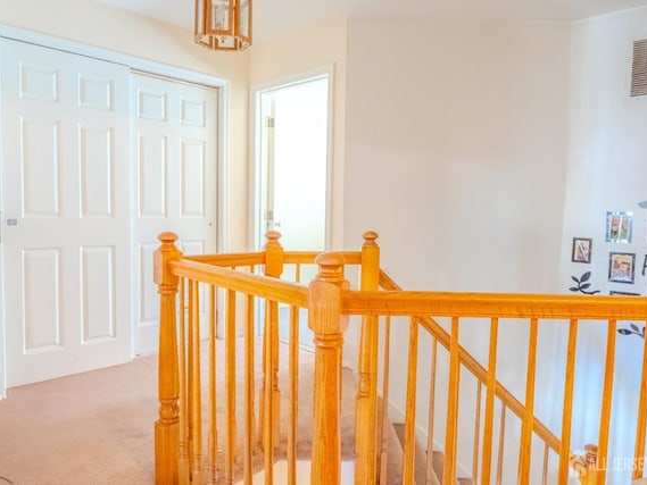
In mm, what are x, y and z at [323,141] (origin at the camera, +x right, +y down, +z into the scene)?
(0, -1119, 5016)

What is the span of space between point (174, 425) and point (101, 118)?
1.96 m

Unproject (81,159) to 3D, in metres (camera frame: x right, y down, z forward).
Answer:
(-1.44, -0.49, 2.71)

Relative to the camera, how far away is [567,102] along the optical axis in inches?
116

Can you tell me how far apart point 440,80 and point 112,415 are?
8.99 ft

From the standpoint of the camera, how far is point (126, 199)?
115 inches

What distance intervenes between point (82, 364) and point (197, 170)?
1.49 m

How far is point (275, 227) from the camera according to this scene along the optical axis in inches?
152

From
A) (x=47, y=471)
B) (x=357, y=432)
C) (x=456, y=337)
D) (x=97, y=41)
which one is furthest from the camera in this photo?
(x=97, y=41)

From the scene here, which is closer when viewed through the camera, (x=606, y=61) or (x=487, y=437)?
(x=487, y=437)

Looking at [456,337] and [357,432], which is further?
[357,432]

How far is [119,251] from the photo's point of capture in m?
2.91

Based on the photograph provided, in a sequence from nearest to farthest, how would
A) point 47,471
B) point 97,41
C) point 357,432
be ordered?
point 357,432
point 47,471
point 97,41

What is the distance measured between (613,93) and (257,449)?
2.89m

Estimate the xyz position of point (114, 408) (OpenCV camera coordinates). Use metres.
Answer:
(-1.07, 0.85, 2.32)

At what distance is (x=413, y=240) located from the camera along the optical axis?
3000 mm

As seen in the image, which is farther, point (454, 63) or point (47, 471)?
point (454, 63)

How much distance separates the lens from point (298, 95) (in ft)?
15.6

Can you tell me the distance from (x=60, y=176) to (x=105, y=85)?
0.62 m

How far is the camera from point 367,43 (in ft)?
9.65

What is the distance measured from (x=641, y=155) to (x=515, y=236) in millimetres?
852

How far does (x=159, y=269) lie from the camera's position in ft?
5.56

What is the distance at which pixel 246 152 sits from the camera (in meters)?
3.53
